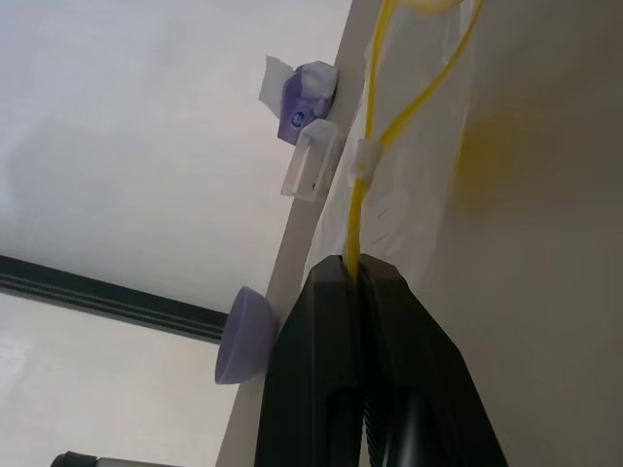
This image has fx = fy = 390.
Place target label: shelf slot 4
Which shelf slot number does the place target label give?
The label gives shelf slot 4.
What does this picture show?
A dark gripper holds a yellow strip over a pale surface, with a few small objects in the background.
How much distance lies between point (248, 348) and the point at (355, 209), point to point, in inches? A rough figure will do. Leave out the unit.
18
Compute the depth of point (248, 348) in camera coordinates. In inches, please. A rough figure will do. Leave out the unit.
20
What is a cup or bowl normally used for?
It is normally used for holding food or drink.
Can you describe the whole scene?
The view is tilted, with black gripper fingers pinching a yellow strip that runs through a whitish piece and splits in two. Behind it are a pale purple cup or bowl, a clear plastic container and a purple and white packet. A pale wall with a dark band across it fills the left side.
